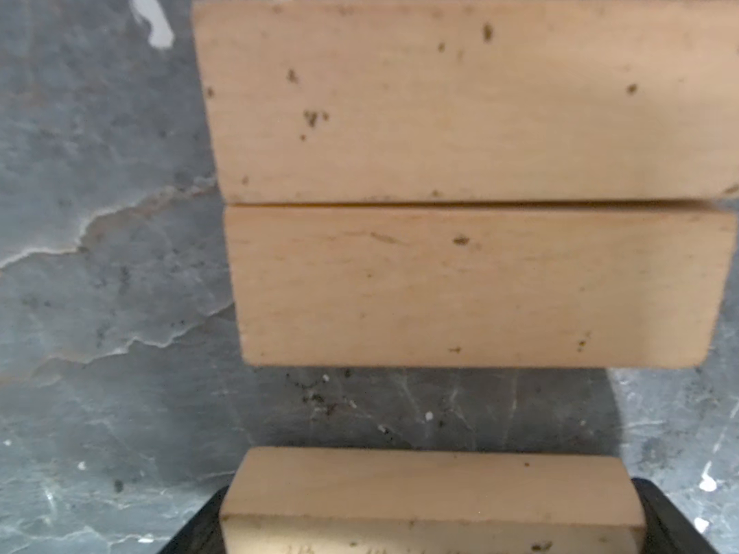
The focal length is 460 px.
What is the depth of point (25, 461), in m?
0.097
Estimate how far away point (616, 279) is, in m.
0.070
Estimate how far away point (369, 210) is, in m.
0.066
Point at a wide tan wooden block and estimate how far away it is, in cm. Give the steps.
Location: (379, 531)
Edges: (221, 526), (643, 538)
Span in pixels = √((643 − 221)² + (538 − 526)²) = 422 px
Actual span ≈ 7.4 cm
Distance from the camera = focal length × actual span ÷ span in pixels = 460 × 7.4 ÷ 422 = 8.1 cm
